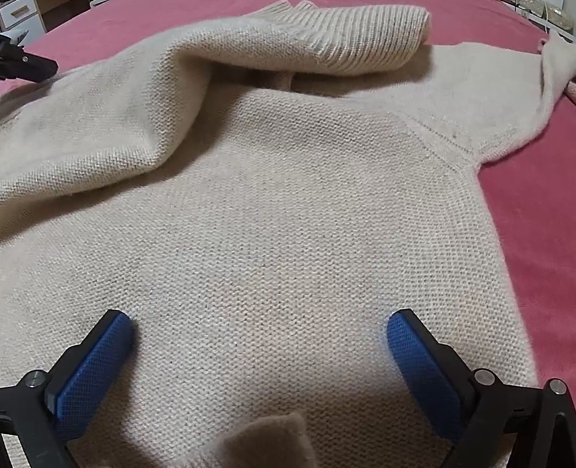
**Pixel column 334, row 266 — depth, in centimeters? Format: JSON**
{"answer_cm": 11.2}

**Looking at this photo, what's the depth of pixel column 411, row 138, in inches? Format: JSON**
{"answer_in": 5.6}

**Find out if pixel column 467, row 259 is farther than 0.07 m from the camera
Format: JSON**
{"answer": true}

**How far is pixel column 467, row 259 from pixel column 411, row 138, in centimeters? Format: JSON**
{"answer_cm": 6.7}

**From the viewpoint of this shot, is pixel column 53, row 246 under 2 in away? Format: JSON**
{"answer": false}

